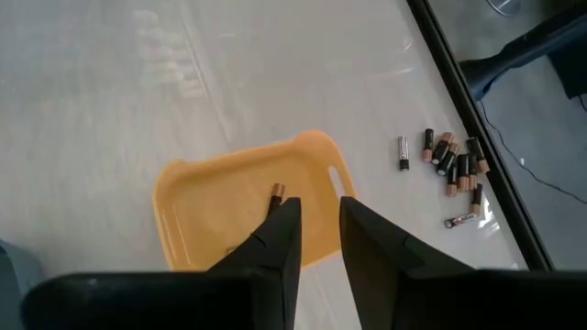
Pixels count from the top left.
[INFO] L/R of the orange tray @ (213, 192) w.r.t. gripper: left
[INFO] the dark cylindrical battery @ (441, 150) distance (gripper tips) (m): 0.320
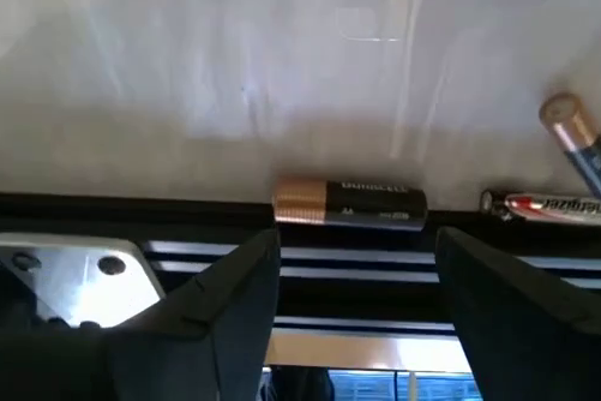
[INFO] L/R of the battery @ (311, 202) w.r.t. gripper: left
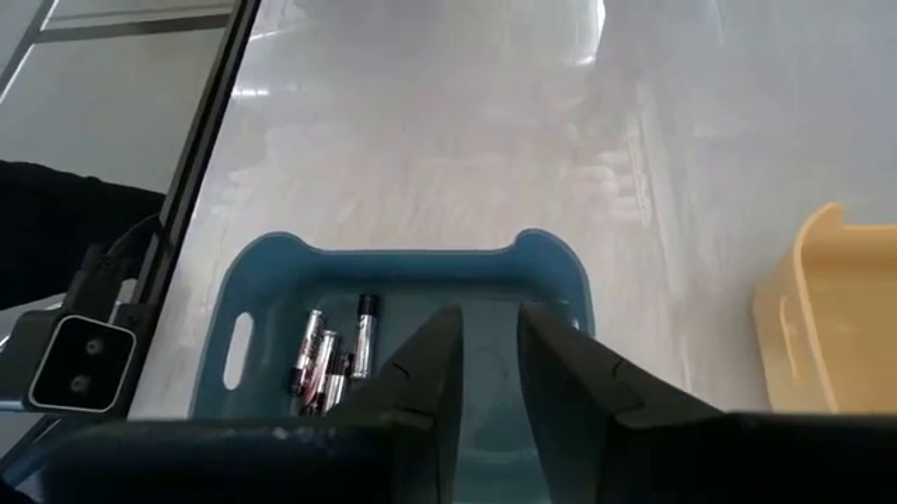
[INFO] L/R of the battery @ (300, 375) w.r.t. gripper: left
